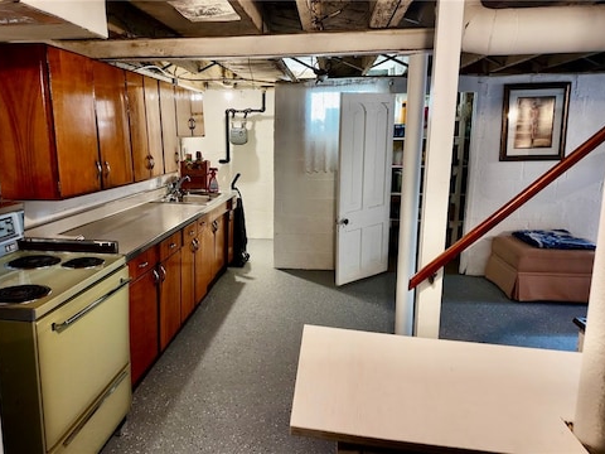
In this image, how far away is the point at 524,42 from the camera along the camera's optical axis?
260 cm

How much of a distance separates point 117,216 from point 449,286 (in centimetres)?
322

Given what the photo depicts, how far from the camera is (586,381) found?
1.18 metres

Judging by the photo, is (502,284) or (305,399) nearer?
(305,399)

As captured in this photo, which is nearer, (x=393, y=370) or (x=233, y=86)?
(x=393, y=370)

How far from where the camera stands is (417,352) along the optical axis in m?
1.59

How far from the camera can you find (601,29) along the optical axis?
8.44 ft

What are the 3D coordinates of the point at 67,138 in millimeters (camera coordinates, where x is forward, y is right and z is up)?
(2346, -1261, 477)

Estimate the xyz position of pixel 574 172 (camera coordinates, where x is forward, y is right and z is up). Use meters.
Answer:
(4.83, 2.72, 0.55)

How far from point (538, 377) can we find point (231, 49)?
7.55 feet

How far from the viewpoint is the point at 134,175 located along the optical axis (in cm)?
320

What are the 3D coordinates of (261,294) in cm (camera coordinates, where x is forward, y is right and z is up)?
(430, -39, -64)

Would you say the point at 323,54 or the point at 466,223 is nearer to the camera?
the point at 323,54

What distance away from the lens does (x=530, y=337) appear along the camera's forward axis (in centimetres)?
360

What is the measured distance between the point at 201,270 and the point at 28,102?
1993 millimetres

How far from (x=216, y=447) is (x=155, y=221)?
1694 mm

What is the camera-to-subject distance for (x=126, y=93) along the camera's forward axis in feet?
9.93

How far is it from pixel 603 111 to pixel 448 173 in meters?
3.45

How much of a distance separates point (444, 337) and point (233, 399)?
5.67 ft

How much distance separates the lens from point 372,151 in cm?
453

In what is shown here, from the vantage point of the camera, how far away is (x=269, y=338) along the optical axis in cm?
339

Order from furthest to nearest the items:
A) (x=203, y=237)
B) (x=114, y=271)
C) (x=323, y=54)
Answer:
(x=203, y=237), (x=323, y=54), (x=114, y=271)

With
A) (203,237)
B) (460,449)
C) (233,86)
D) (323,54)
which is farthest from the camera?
(233,86)
